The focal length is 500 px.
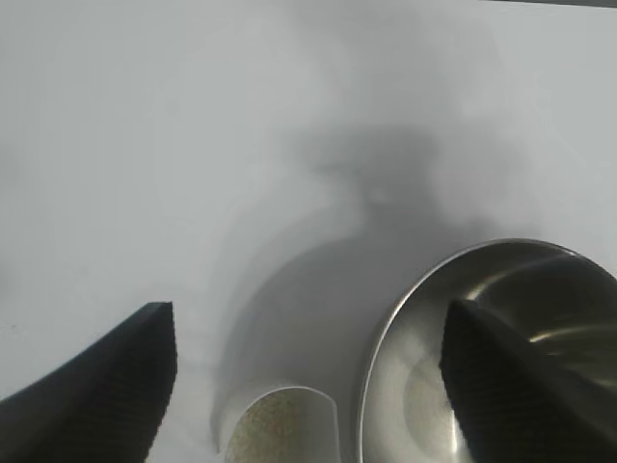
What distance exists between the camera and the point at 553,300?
1.131 ft

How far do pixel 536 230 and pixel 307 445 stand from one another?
0.815 feet

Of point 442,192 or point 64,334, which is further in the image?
point 442,192

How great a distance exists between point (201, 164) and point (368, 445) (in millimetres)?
225

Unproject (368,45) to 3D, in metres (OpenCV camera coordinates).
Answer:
(0.044, -0.139, 0.403)

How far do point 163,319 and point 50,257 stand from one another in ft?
0.776

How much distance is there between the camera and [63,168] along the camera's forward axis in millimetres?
322

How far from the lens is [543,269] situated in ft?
1.081

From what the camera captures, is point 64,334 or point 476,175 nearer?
point 64,334

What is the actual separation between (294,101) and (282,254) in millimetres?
116

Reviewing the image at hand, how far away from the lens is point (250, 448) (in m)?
0.320

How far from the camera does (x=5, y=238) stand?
0.306 m

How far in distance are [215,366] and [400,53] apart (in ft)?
0.921

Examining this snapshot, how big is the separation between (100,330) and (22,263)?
0.062 meters

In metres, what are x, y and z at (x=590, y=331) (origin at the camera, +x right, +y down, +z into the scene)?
(0.189, 0.077, 0.344)

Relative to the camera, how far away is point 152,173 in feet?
1.105

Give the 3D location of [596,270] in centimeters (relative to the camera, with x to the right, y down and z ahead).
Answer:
(17.9, 3.3, 31.9)

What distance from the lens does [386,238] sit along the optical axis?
0.374 m

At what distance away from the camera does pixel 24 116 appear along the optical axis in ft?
1.057

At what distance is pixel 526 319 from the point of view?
0.359m
